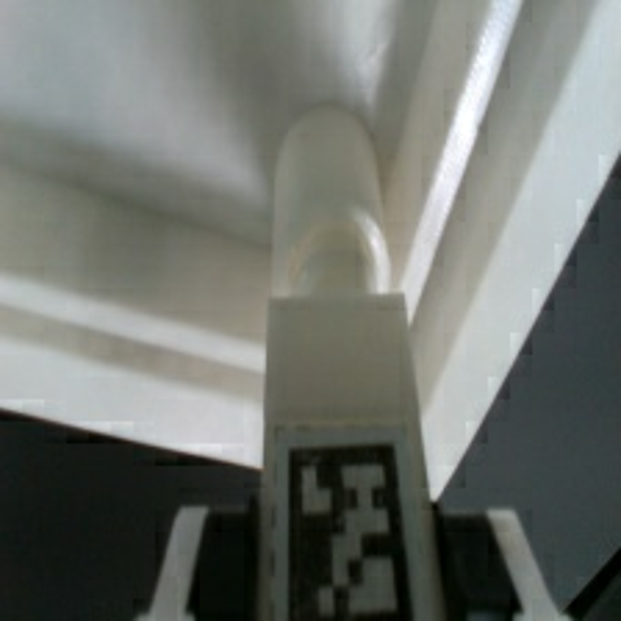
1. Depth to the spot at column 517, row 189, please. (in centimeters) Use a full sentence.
From where the picture was taken, the spot at column 517, row 189 is about 11.1 centimeters away.
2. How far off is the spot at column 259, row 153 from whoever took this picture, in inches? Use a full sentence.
The spot at column 259, row 153 lies at roughly 5.3 inches from the camera.
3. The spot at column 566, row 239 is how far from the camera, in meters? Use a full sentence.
Looking through the camera, the spot at column 566, row 239 is about 0.118 meters away.
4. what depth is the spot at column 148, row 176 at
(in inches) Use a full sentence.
The distance between the lens and the spot at column 148, row 176 is 5.4 inches.
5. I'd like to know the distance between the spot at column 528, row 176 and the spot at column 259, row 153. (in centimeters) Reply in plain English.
Straight-line distance, the spot at column 528, row 176 to the spot at column 259, row 153: 7.5 centimeters.
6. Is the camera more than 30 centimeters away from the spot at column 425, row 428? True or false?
False
